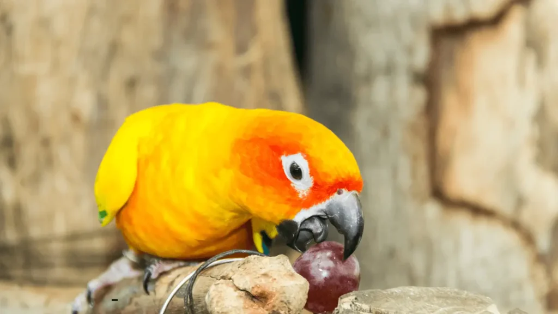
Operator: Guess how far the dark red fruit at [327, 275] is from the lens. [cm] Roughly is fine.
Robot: Roughly 25cm
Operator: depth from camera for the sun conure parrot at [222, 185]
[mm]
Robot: Roughly 271mm
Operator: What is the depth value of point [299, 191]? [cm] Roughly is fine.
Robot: Roughly 26cm
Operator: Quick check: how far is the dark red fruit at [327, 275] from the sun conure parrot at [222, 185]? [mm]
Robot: Roughly 51mm
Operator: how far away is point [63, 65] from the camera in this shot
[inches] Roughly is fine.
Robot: Roughly 14in
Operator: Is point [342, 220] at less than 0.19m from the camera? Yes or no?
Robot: No
